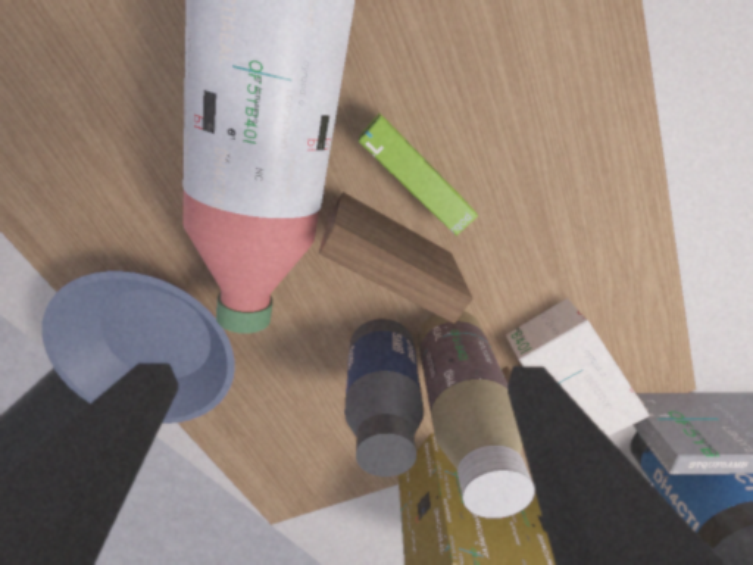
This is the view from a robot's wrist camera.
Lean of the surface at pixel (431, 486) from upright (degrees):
1
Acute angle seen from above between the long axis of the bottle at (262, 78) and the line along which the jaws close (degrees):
77
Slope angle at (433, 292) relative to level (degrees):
0
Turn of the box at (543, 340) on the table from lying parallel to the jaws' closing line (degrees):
52
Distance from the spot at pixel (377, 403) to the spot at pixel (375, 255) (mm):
78
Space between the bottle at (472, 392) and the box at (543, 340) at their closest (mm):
16
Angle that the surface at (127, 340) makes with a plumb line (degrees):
90
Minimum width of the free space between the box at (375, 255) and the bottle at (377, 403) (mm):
43
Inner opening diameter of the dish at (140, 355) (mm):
106
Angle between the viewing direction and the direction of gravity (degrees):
26
